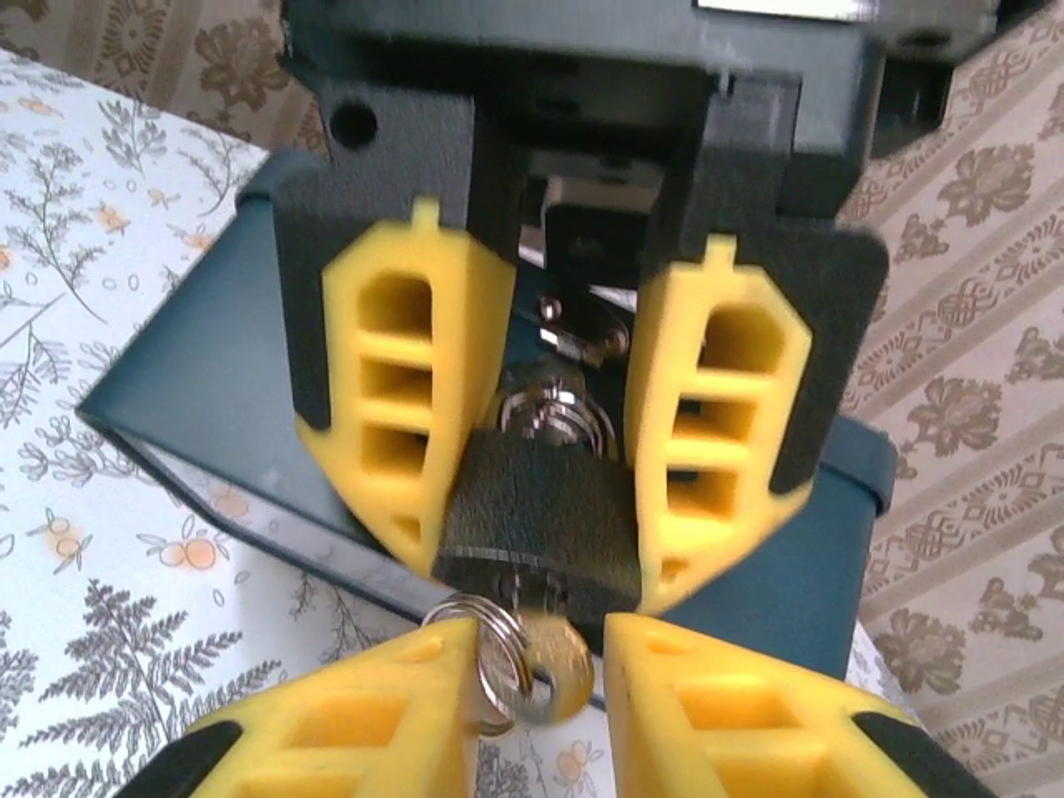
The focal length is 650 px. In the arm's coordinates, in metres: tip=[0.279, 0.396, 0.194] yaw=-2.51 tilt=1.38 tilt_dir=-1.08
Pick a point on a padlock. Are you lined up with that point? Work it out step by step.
Padlock: pixel (542, 516)
Spot straight below the gripper: (545, 645)
Offset right in the picture ~ -0.005 m
Offset up in the picture ~ 0.017 m
Picture right, in the arm's axes = (cos(yaw), sin(yaw)) = (cos(-2.51), sin(-2.51)) = (-0.807, -0.590)
Picture up, in the arm's axes = (-sin(yaw), cos(yaw)) = (0.590, -0.807)
Move = offset right * picture right + offset up * picture up = -0.005 * (-0.807, -0.590) + 0.017 * (0.590, -0.807) = (0.014, -0.011) m
Goal = tip + move = (0.279, 0.396) + (0.014, -0.011) = (0.293, 0.385) m
Distance to move = sqrt(0.014**2 + (-0.011)**2) = 0.018 m
Lined up (within 0.02 m)? 0.018 < 0.02, so yes
